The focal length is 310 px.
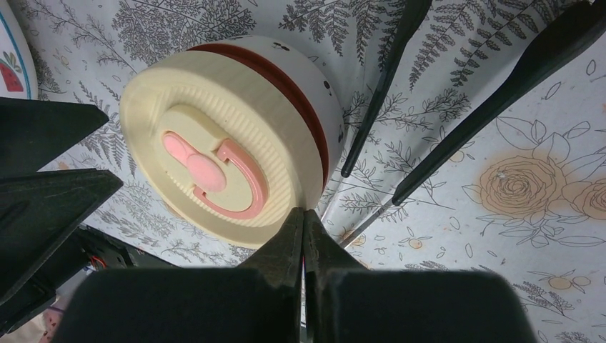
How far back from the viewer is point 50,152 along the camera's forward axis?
18.8 cm

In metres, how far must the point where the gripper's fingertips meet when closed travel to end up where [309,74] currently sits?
0.07

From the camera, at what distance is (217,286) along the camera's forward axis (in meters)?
0.03

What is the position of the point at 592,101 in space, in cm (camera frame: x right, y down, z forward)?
(13.1, -3.4, 14.0)

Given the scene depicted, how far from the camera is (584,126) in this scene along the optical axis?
0.15m

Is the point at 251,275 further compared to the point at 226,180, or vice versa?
the point at 226,180

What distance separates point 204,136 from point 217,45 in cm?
4.5

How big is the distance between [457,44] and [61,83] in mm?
331

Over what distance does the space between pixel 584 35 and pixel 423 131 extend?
8.2 centimetres

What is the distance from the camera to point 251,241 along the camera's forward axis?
0.588 ft

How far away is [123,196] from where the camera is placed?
349 millimetres

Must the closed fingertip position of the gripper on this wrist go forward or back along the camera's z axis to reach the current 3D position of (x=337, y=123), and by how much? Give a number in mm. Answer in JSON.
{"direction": "forward", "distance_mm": 22}

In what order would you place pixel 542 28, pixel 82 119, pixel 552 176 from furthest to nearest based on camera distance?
1. pixel 82 119
2. pixel 552 176
3. pixel 542 28

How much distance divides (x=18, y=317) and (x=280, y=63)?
1.449 ft

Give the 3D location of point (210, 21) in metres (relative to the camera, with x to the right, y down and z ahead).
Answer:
(-0.060, -0.097, 0.193)

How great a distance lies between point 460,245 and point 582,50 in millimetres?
137

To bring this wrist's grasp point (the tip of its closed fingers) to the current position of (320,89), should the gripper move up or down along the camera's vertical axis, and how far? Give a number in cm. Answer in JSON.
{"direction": "up", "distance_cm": 6.2}

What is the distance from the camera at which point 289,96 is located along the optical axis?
138 mm

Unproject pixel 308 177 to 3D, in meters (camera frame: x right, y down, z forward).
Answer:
(0.001, 0.001, 0.141)

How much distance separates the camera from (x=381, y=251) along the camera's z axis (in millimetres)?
239

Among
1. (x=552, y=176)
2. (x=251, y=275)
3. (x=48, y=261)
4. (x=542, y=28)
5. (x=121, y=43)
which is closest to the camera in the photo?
(x=251, y=275)

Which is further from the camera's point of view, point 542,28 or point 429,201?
point 429,201

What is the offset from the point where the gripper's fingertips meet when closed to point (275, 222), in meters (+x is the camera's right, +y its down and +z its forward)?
(-0.015, 0.007, 0.017)

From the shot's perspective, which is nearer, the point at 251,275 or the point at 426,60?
the point at 251,275

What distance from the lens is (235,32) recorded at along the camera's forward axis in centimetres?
19.1

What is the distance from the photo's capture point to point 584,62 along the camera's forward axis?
0.13 metres

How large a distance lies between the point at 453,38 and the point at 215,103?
0.383ft
